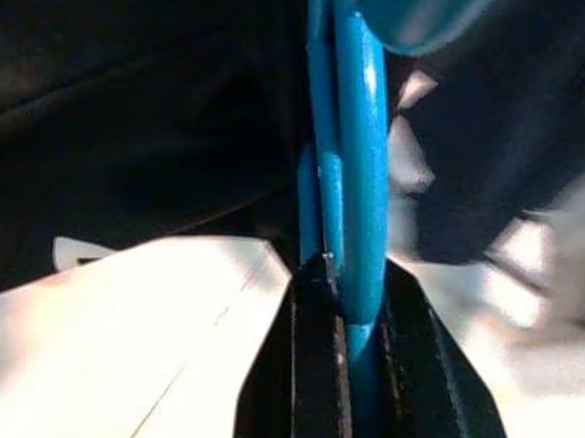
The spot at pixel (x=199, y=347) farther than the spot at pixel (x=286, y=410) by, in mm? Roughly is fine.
The range offset of the spot at pixel (x=199, y=347) beyond the spot at pixel (x=286, y=410) is 752 mm.
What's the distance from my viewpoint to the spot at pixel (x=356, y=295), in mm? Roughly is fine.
The camera sees the spot at pixel (x=356, y=295) at a depth of 76 mm.
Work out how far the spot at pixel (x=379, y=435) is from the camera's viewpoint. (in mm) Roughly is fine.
Measured from the camera, the spot at pixel (x=379, y=435) is 71 mm away.
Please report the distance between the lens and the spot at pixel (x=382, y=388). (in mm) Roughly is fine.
The picture puts the spot at pixel (x=382, y=388) at a depth of 73 mm.
